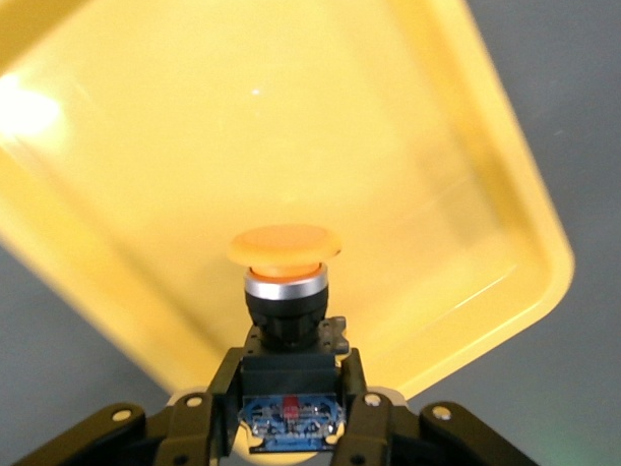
The z-distance from the camera to the yellow button at (285, 267) is 13.6 cm.
In terms of distance to the camera, between the spot at pixel (600, 424) and the spot at pixel (260, 192) the larger belongs to the spot at pixel (600, 424).
The distance from the camera to the spot at pixel (286, 160) is 24.0 cm.
Of the spot at pixel (418, 243) and the spot at pixel (269, 124), the shallower in depth is the spot at pixel (269, 124).
The distance between the lens and the spot at pixel (227, 45) is 21.5 cm.
The spot at pixel (26, 8) has a depth from the camera of 18.3 cm.
